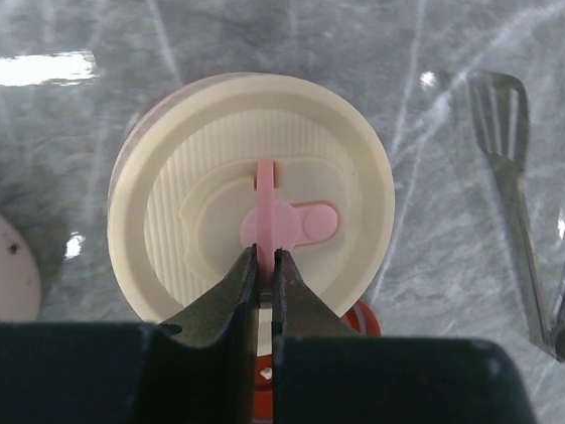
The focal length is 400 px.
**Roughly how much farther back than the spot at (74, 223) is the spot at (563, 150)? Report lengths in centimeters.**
9.2

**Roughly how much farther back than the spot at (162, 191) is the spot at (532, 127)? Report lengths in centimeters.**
13.0

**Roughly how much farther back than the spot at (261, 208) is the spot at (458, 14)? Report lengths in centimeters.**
7.9

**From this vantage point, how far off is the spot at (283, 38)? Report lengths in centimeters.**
19.7

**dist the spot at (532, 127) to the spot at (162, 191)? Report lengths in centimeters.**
25.7

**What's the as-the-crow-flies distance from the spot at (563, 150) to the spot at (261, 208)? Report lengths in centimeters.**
26.1

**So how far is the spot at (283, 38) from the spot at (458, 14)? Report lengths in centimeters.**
10.8

